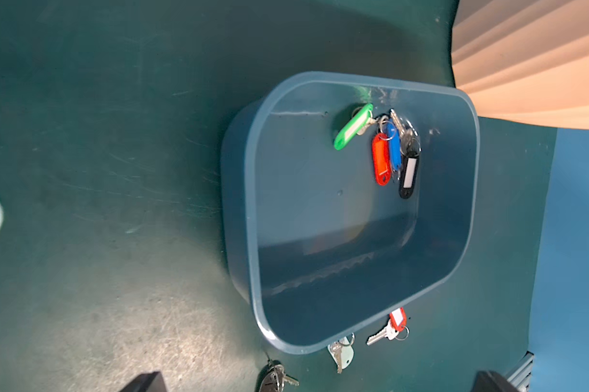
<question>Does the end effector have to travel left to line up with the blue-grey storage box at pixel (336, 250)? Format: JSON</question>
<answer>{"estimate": false}</answer>
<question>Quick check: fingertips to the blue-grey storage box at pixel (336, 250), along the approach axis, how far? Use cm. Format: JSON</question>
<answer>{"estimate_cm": 17.9}</answer>
